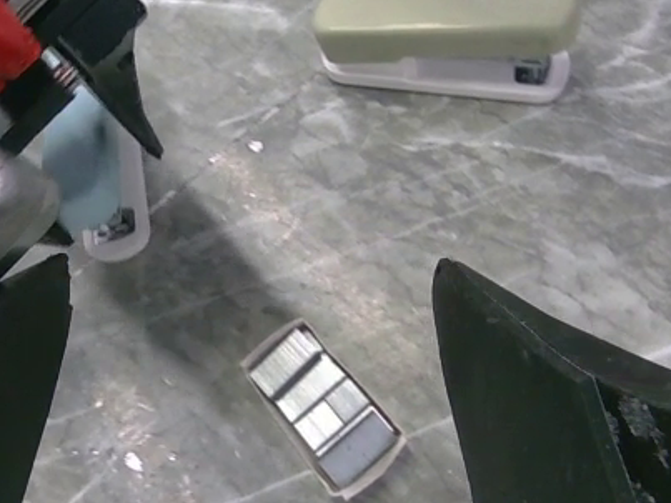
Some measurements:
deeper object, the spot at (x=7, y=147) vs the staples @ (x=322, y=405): The staples @ (x=322, y=405).
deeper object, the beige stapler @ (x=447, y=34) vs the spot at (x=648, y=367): The beige stapler @ (x=447, y=34).
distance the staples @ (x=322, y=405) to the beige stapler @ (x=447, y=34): 14.8 centimetres.
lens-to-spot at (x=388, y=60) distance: 27.5 centimetres.
